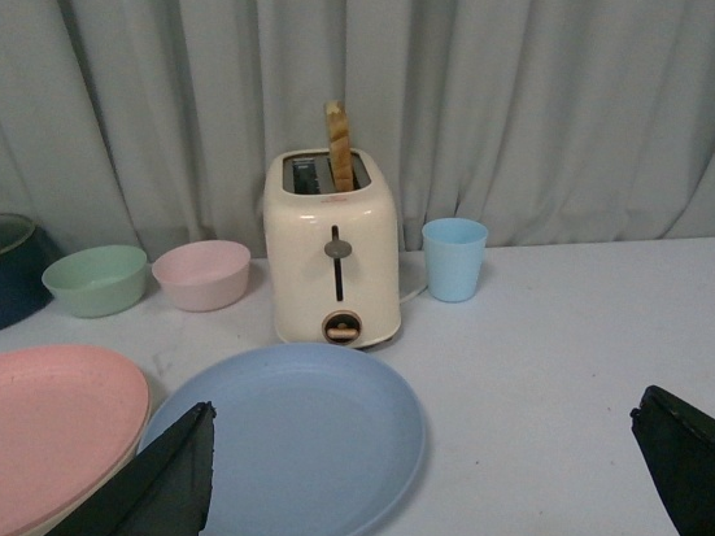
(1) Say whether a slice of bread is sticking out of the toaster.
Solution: Yes, a slice of bread is sticking out of the top of the toaster.
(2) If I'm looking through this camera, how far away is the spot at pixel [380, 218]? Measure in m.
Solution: 0.49
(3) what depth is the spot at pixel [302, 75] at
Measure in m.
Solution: 0.62
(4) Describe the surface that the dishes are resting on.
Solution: They are on a flat white tabletop.
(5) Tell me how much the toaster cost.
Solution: Can't tell from the photo.
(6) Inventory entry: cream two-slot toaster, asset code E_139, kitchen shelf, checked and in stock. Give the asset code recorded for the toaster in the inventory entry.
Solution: E_139
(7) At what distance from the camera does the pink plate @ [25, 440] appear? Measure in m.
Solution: 0.44
